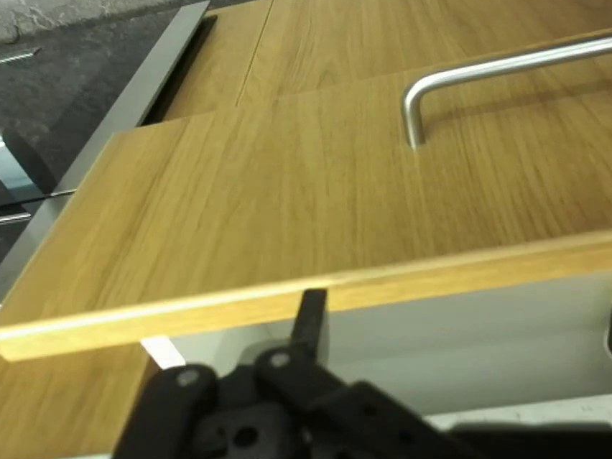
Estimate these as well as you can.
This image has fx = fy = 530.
Question: Tell me how far into the scene the drawer near (364, 195) sits, measured from the camera. Answer in mm.
Answer: Its depth is about 214 mm.

Question: Point to a metal bar handle.
Answer: (536, 57)

Question: What is the depth value of the spot at (19, 47) in mm?
Answer: Close to 891 mm.

